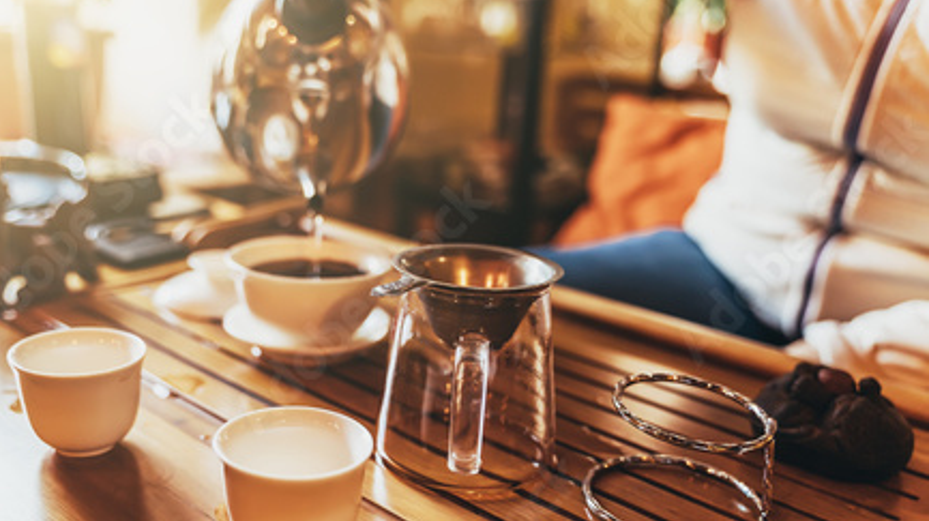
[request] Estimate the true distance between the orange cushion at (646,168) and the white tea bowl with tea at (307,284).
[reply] Estimated: 76.4 centimeters.
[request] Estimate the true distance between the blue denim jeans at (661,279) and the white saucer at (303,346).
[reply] Estimated: 37.2 centimeters.
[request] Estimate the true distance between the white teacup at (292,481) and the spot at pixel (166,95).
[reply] Estimated: 130.3 centimeters.
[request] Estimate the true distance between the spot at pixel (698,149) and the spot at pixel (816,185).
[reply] Estimated: 46.5 centimeters.
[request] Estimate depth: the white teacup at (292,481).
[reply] Somewhere near 46.5 centimeters.
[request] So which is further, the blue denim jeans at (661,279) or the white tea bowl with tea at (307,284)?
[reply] The blue denim jeans lies farther out.
